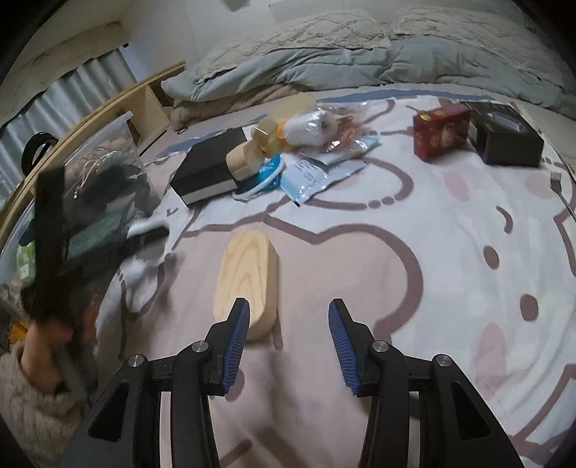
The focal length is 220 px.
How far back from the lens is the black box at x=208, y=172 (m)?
~0.256 m
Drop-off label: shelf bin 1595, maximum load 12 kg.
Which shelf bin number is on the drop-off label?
The label gives shelf bin 1595.
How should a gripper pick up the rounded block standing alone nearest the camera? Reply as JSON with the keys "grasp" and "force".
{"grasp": "close the fingers on its two long sides", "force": "moderate"}
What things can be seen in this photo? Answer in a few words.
Patterned sheet, wooden block, boxes, packets, folded bedding
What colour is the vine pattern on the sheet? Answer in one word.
Brown
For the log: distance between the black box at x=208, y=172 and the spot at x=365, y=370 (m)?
~0.267 m
